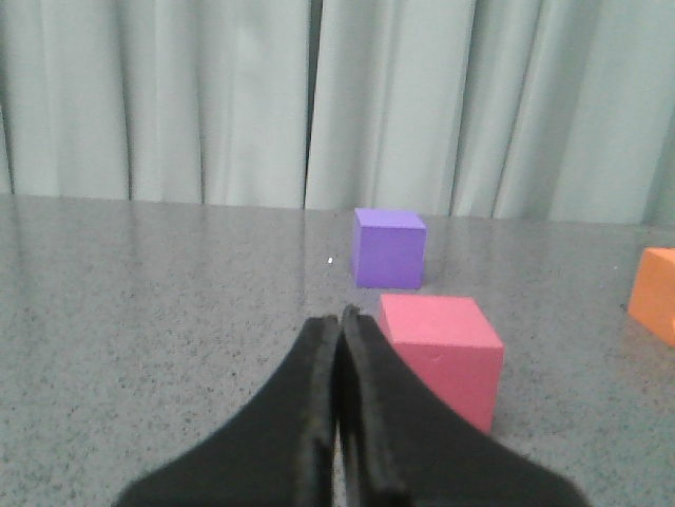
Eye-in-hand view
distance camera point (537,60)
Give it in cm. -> 69.4 centimeters
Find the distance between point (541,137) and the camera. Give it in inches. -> 28.8 inches
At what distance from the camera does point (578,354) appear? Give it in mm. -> 390 millimeters
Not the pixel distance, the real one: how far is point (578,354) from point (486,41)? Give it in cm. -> 46.5 centimeters
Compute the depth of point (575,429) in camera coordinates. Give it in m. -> 0.305 meters
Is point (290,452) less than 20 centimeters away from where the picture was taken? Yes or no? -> yes
